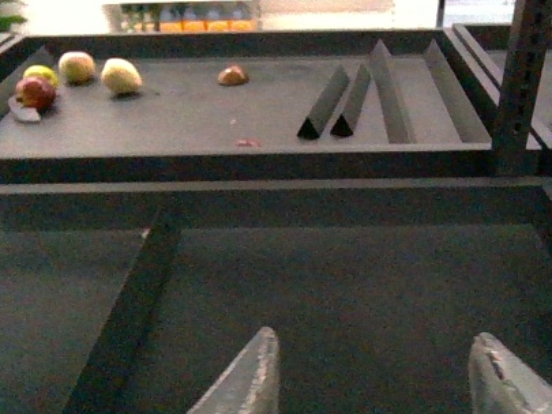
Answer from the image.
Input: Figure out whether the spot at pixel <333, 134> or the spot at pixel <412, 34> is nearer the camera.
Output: The spot at pixel <333, 134>
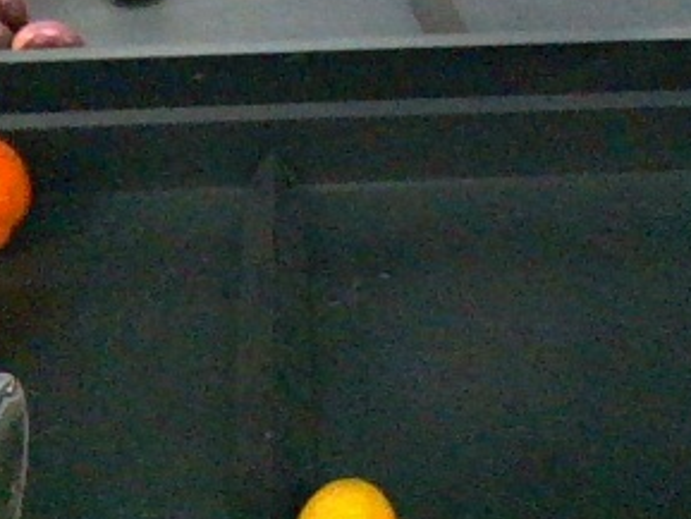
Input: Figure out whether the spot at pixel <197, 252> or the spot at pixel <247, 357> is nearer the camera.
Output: The spot at pixel <247, 357>
